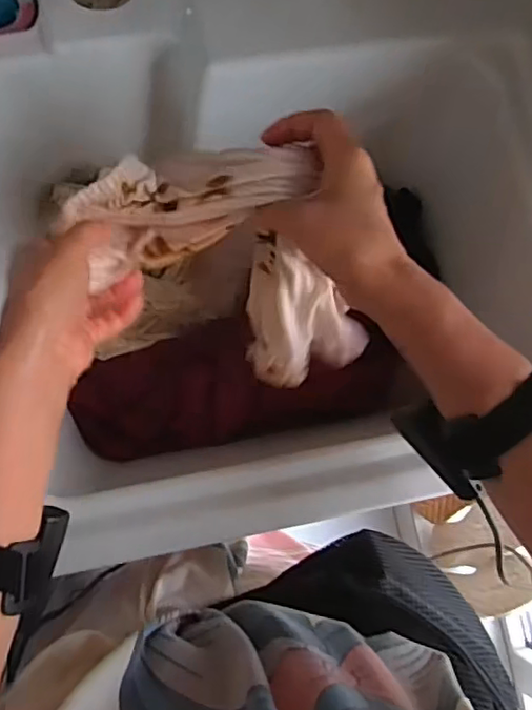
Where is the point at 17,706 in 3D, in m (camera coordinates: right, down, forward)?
(-0.137, 0.194, 0.339)

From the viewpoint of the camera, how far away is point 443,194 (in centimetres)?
56.8

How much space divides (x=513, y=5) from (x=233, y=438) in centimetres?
44.4

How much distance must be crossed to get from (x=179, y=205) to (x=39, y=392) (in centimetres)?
14.9

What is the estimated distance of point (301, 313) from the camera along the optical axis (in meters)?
0.506

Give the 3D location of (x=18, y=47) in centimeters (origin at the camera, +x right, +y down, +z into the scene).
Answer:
(-19.9, -24.3, 52.0)

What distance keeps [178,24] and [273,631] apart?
45.4 centimetres

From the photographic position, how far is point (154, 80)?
0.567 metres

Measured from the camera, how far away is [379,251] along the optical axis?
0.354 meters

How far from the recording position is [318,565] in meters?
0.444

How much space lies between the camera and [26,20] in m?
0.546

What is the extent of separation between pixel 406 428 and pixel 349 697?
0.181m

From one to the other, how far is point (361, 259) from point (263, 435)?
0.323m

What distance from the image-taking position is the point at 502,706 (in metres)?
0.404

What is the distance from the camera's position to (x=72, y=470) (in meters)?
0.610

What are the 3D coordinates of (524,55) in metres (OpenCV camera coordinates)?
(0.206, -0.238, 0.530)

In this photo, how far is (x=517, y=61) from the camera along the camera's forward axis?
1.743 ft
